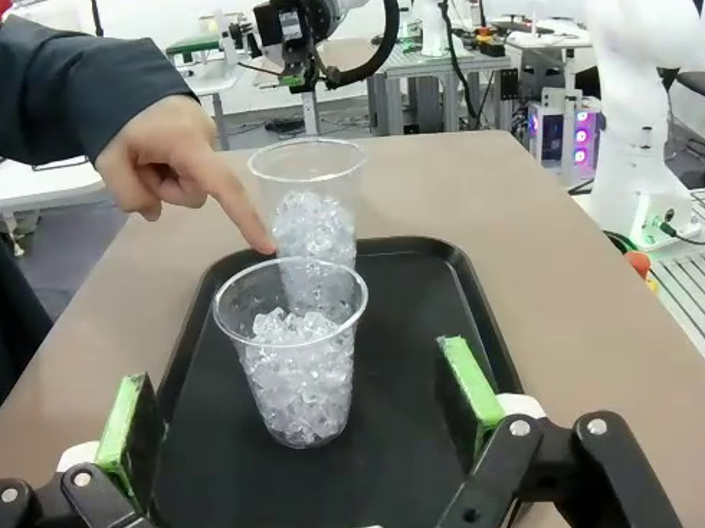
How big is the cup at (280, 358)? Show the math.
Physical size ≈ 12.1 cm
Endpoints: (269, 432), (297, 257)
Size in the image = √((297 - 269)² + (432 - 257)²) = 177 px
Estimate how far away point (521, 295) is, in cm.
44.0
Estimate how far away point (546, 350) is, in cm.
37.2
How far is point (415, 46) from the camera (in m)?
2.40
